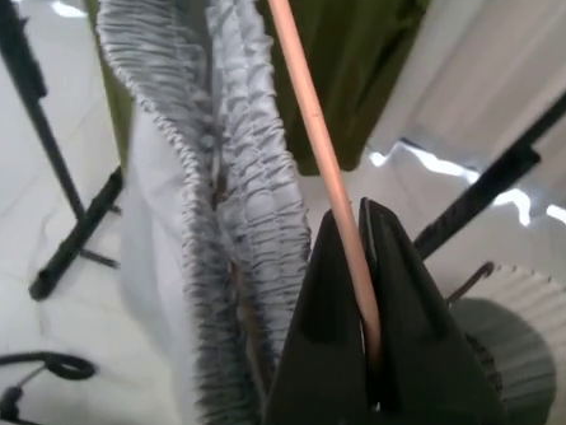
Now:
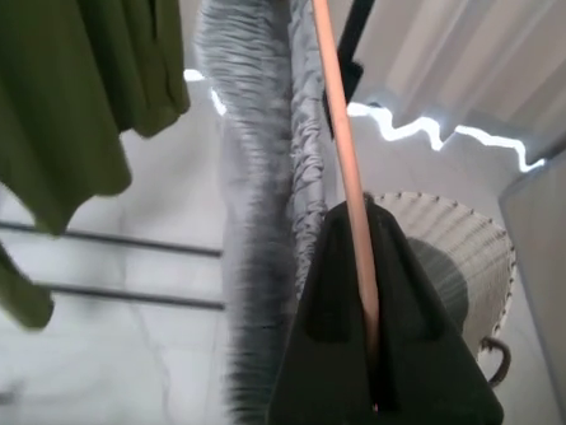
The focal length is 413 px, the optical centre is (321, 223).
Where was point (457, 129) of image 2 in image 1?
[548, 209]
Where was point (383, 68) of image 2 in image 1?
[489, 135]
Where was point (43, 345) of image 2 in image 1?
[144, 332]
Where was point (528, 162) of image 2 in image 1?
out of view
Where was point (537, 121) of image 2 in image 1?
out of view
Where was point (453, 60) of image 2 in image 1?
[563, 145]
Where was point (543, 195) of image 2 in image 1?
out of view
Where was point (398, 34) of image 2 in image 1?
[516, 112]
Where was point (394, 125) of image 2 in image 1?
hidden
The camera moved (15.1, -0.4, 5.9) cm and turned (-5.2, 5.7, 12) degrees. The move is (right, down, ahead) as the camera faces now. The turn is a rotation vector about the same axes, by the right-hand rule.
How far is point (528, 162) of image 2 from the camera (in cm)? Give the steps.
Match in image 1: out of view, so can't triangulate
Depth by eye ≈ 163.5 cm
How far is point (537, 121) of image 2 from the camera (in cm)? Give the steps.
Match in image 1: out of view, so can't triangulate
Depth by eye ≈ 152.2 cm
